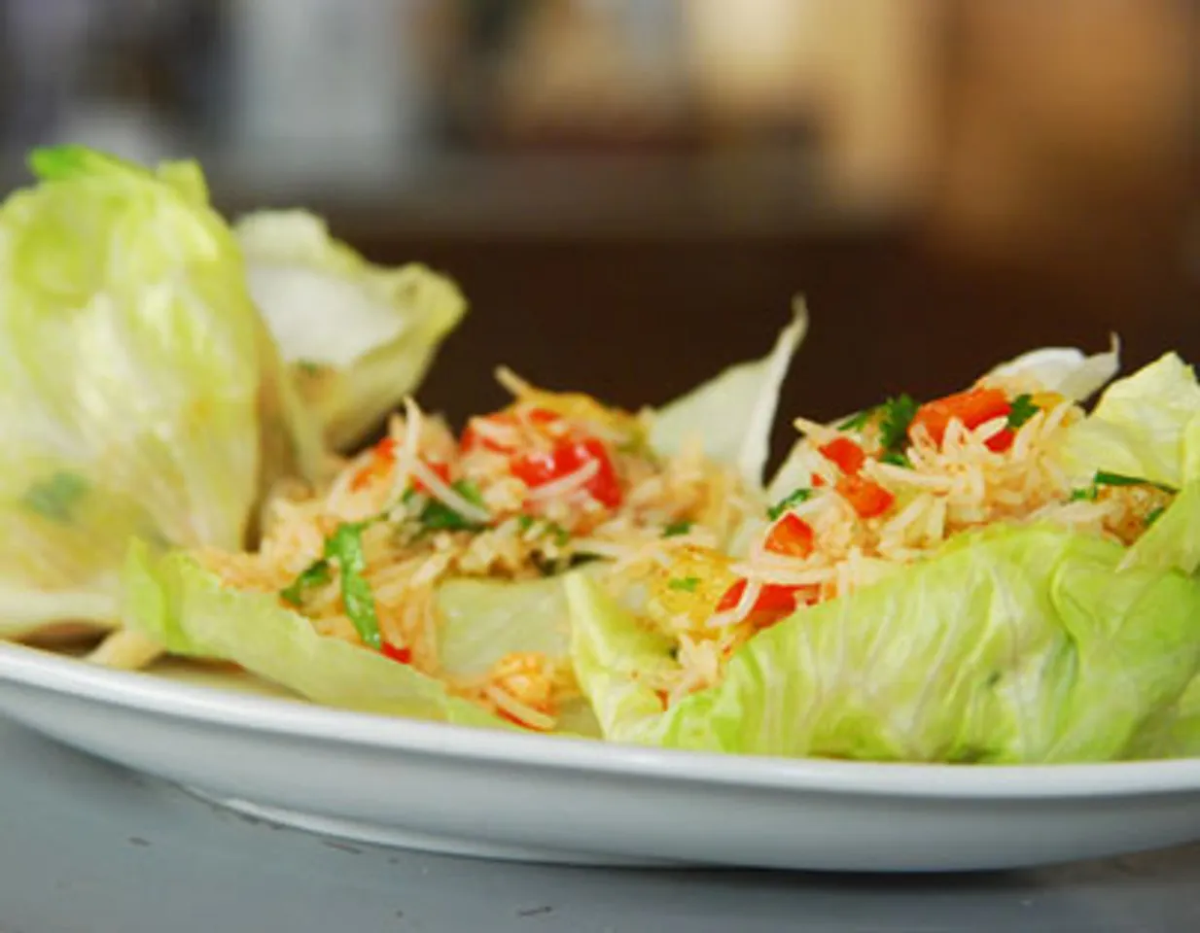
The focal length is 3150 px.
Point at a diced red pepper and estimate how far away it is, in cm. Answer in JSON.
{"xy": [568, 466], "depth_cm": 58.6}
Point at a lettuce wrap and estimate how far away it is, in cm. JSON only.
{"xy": [463, 605], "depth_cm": 56.2}
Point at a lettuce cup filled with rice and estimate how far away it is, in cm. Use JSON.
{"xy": [468, 548], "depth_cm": 57.6}
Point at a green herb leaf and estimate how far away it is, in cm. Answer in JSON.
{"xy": [354, 580], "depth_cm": 55.1}
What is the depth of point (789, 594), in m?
0.507
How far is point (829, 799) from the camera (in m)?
0.459
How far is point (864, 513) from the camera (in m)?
0.514
